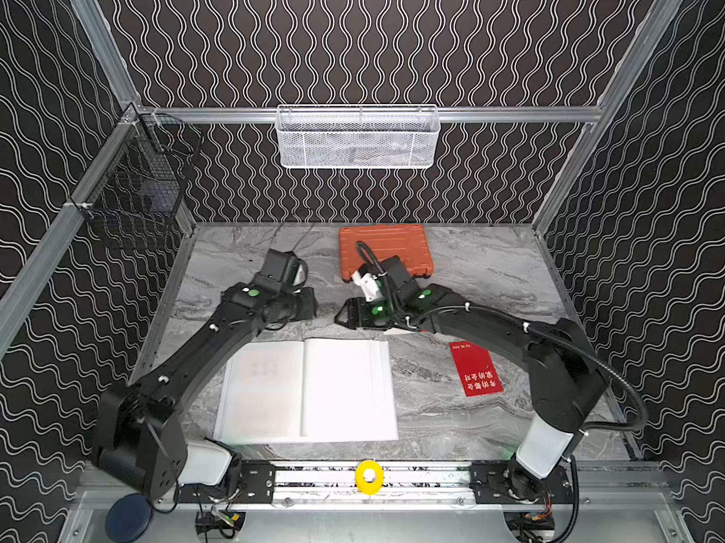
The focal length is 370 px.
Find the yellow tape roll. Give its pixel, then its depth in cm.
(369, 488), 74.7 cm
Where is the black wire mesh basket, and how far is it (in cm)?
(147, 175), 105.1 cm
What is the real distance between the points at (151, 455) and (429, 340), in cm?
71.0
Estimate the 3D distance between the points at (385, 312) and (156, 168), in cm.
78.3
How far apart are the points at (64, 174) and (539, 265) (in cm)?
123.1
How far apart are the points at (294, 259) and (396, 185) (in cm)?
60.9
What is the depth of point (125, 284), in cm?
92.1
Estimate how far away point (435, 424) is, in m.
0.841
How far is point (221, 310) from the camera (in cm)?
56.0
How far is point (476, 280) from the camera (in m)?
1.097
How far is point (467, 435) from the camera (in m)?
0.826
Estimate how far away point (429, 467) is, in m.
0.792
